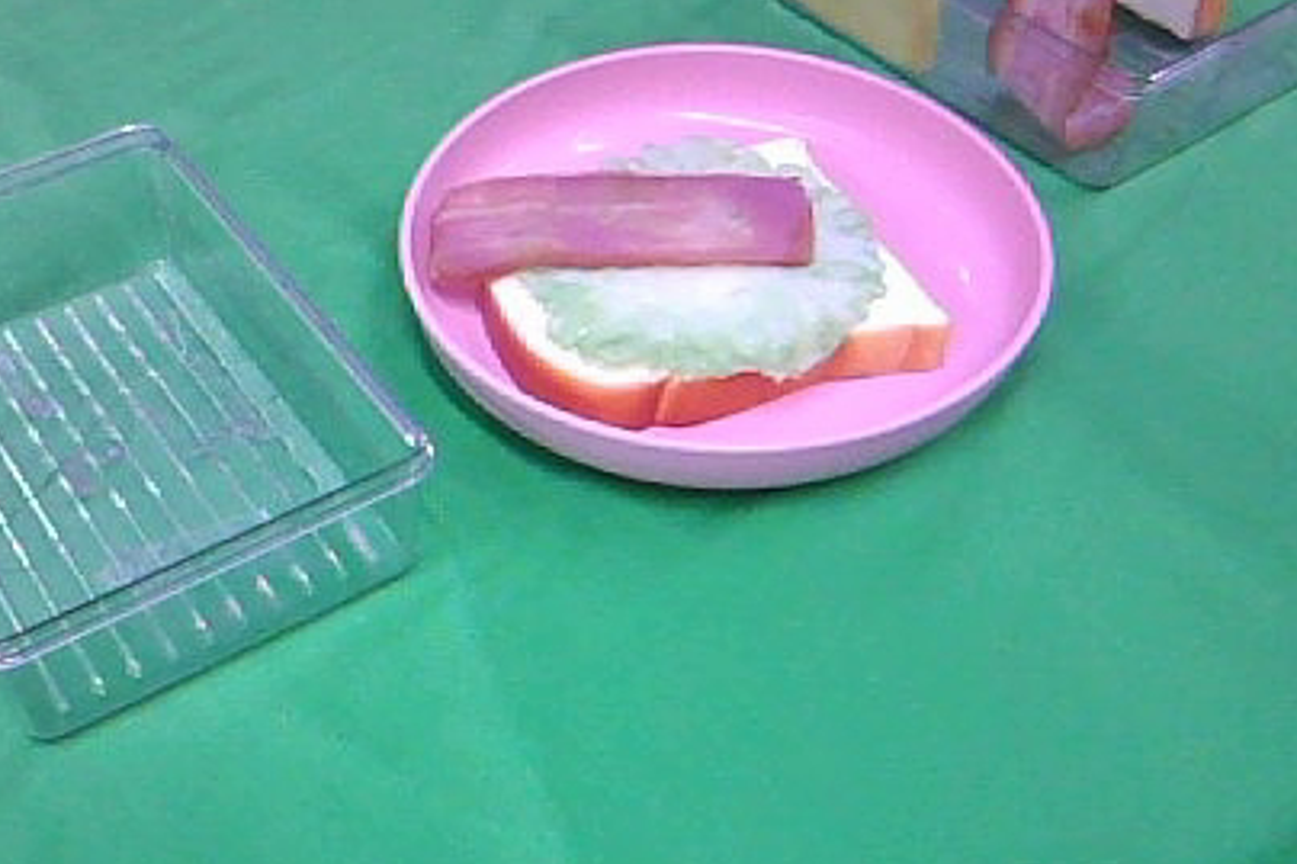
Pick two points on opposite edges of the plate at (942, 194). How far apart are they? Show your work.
Actual span ≈ 20.7 cm
Edges: (402, 264), (1051, 264)
Span in the image = 1051 - 402 = 649 px
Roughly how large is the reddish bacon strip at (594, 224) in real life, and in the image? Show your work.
Actual span ≈ 12.5 cm
Edges: (432, 234), (810, 212)
Span in the image = sqrt((810 - 432)^2 + (234 - 212)^2) = 379 px
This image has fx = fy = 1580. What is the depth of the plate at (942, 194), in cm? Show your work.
Distance from the camera = focal length * actual span / span in the image = 1580 * 20.7 / 649 = 50.4 cm
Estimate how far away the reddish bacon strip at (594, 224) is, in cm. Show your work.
Distance from the camera = focal length * actual span / span in the image = 1580 * 12.5 / 379 = 52.1 cm
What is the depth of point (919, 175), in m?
0.558
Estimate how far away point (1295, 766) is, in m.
0.420
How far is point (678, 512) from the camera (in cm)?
48.2
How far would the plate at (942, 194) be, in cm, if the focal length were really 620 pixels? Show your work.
Distance from the camera = focal length * actual span / span in the image = 620 * 20.7 / 649 = 19.8 cm
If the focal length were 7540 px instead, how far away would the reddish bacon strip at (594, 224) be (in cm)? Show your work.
Distance from the camera = focal length * actual span / span in the image = 7540 * 12.5 / 379 = 248.7 cm
